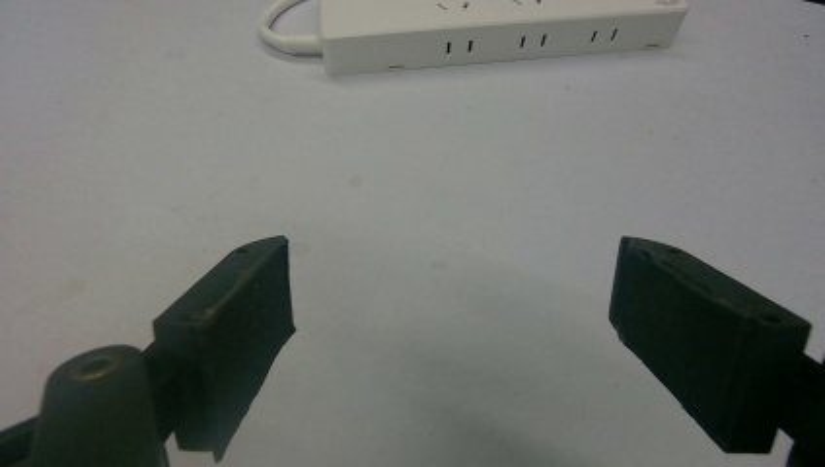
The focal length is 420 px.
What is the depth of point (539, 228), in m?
0.185
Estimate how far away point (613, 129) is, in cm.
22.1
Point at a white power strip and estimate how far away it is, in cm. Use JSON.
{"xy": [382, 34], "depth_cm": 22.9}
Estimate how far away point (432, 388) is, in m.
0.146
